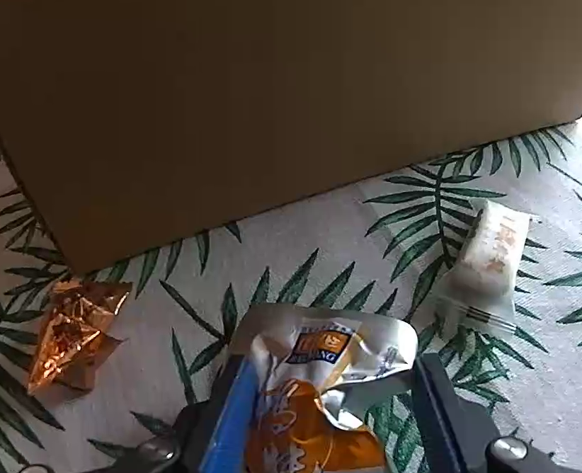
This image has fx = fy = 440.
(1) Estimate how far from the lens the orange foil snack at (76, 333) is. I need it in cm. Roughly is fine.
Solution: Approximately 12 centimeters
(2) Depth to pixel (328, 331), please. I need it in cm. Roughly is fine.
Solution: Approximately 13 centimeters
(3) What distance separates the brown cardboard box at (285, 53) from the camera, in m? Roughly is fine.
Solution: Approximately 0.13 meters
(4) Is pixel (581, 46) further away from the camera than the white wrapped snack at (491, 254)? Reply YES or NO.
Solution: YES
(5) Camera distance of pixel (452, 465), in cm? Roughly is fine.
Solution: Approximately 7 centimeters
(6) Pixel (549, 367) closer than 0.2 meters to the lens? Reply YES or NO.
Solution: YES
